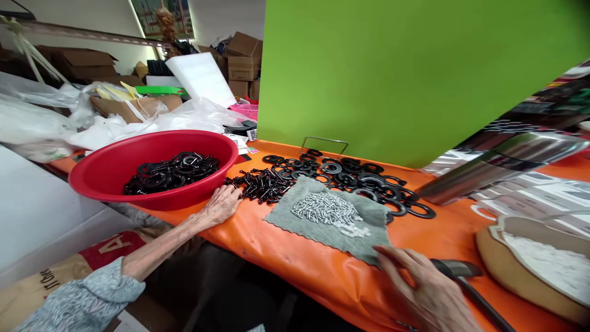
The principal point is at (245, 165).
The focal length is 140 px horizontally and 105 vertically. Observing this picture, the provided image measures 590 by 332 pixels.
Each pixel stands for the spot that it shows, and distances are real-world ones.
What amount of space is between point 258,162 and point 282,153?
11.7cm

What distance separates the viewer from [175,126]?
0.589 m

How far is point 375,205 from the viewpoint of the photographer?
13.17 inches

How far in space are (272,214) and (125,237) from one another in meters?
0.612

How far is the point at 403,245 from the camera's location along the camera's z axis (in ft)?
0.922

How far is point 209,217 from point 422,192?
56.6 centimetres

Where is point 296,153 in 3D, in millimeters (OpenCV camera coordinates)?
(199, -64, 565)

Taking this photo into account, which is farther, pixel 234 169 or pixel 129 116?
pixel 129 116

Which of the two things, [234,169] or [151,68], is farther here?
[151,68]

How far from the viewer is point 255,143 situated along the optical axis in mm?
649

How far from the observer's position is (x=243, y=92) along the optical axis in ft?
5.808

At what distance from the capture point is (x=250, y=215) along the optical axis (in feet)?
1.113

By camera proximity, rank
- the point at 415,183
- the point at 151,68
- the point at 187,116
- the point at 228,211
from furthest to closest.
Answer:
the point at 151,68 → the point at 187,116 → the point at 415,183 → the point at 228,211

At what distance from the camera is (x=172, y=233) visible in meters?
0.245

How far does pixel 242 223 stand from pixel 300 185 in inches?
8.29

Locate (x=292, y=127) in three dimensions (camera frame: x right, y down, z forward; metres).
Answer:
(0.186, -0.201, 0.574)

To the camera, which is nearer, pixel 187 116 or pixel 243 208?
pixel 243 208

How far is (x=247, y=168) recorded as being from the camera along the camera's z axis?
0.488 metres

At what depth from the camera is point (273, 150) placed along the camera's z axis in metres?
0.593

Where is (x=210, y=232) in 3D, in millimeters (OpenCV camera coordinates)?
(-77, 191, 312)

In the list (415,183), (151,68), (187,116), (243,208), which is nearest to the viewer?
(243,208)

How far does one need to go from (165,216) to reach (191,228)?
0.153m

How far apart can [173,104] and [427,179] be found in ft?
3.581
